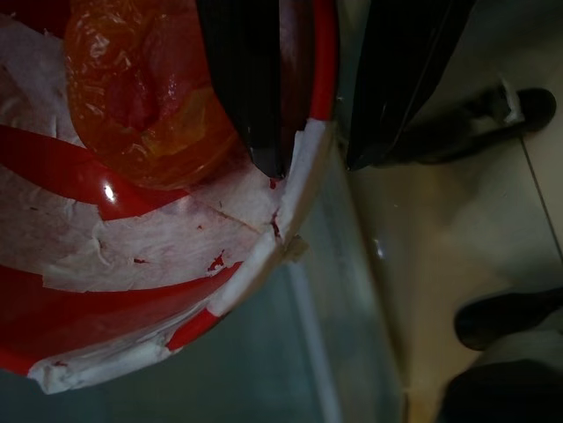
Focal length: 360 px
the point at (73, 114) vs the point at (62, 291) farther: The point at (62, 291).
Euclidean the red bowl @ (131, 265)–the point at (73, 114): 2.3 inches.
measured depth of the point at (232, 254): 4.8 inches.
